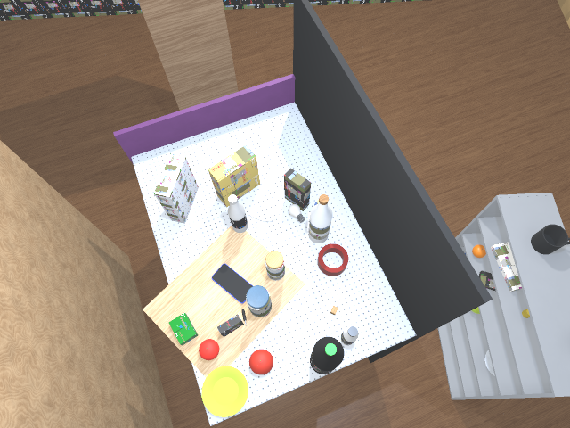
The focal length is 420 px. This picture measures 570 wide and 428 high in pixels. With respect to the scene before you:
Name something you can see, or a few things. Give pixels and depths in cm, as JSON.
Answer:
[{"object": "plate", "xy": [224, 391], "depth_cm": 135.7}, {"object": "jar", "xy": [258, 301], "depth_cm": 132.8}, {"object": "phone", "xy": [232, 283], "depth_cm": 150.1}]

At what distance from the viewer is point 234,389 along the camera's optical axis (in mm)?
1359

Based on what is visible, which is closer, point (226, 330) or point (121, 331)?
point (226, 330)

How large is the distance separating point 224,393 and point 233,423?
3.153 ft

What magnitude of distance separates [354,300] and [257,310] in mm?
359

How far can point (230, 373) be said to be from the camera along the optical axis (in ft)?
4.51

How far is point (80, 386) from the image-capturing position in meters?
1.35

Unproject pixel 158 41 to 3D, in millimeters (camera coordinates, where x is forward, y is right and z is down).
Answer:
(1897, -575, -781)

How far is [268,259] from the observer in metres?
1.39

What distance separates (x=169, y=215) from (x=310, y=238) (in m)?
0.53

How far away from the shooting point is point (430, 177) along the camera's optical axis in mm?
2751

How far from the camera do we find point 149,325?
2382 millimetres

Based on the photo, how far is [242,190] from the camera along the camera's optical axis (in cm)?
161.5

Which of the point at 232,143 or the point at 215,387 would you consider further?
the point at 232,143

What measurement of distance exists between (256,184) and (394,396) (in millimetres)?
1398

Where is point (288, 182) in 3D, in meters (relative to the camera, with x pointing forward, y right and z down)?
(1.507, 0.011, -0.114)

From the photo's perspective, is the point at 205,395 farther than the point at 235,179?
No

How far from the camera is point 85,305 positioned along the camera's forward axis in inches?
64.31
